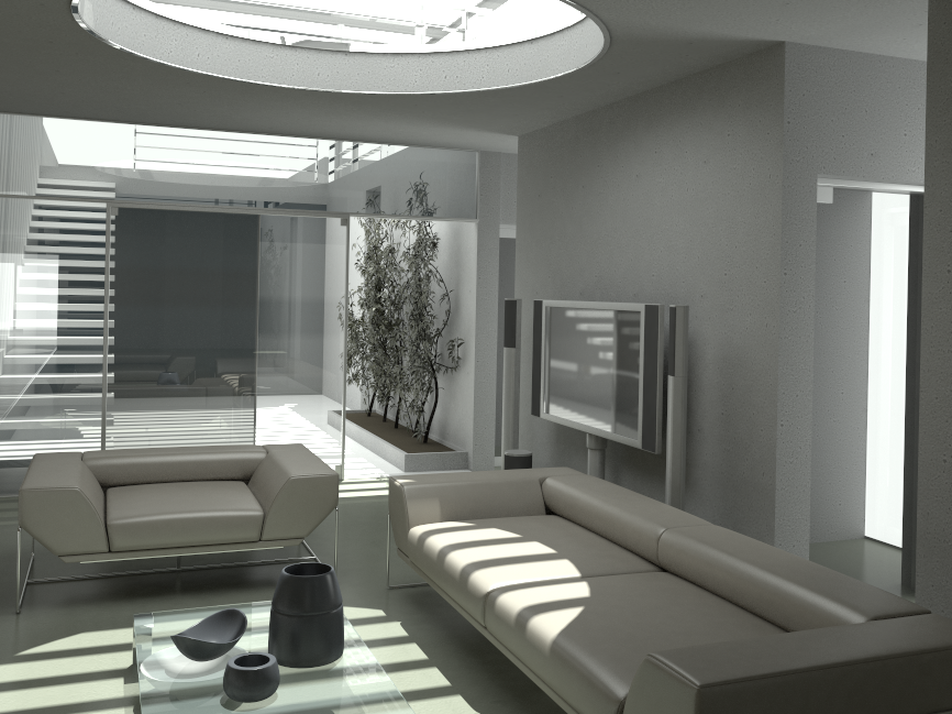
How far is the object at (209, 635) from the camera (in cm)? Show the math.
Endpoints: (181, 653), (246, 618)
Actual size: about 26.1 cm
Size in pixels = sqrt((246 - 181)^2 + (653 - 618)^2) = 74 px
Focal length: about 970 px
Distance from the camera = focal length * actual size / size in pixels = 970 * 26.1 / 74 = 342.1 cm
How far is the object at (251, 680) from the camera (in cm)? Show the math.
Endpoints: (223, 677), (280, 677)
Actual size: about 18.2 cm
Size in pixels = 280 - 223 = 57 px
Distance from the camera = focal length * actual size / size in pixels = 970 * 18.2 / 57 = 309.7 cm
